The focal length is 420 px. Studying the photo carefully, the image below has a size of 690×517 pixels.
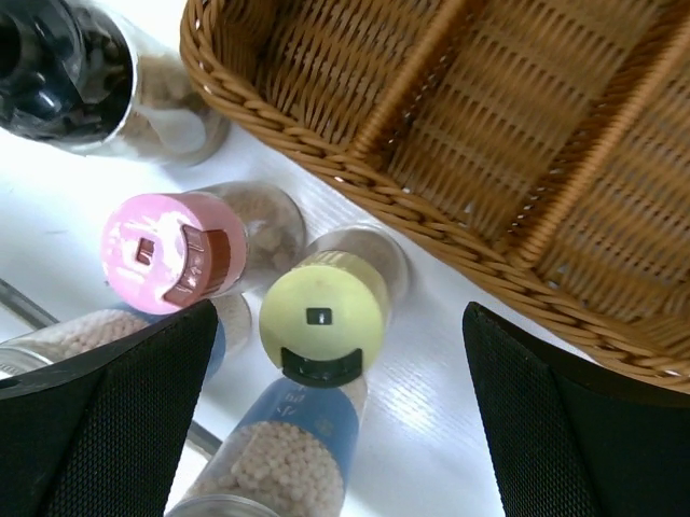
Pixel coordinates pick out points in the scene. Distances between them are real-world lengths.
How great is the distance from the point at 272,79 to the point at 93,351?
0.189 m

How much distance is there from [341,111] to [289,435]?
169mm

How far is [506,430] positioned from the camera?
0.104 m

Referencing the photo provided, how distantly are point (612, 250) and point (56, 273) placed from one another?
0.348m

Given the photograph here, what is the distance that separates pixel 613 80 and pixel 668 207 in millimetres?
73

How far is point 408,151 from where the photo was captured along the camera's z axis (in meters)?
0.237

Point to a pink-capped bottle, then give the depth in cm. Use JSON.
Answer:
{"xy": [171, 253], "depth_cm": 15.7}

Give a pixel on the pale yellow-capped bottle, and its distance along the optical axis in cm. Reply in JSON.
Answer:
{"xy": [322, 321], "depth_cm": 15.2}

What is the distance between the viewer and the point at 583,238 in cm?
22.7

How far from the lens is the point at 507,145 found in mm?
228

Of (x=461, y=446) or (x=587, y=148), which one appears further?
(x=461, y=446)

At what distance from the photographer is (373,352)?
15.3 cm

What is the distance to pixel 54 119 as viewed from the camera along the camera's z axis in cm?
15.5

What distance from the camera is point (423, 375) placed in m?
0.259

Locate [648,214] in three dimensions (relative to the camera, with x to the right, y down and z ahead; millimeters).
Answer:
(156, -21, 222)

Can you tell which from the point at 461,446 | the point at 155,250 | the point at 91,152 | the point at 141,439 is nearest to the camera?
the point at 141,439

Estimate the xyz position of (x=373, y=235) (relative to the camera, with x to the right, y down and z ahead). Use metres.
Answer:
(0.010, -0.011, 0.233)

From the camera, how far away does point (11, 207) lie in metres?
0.283
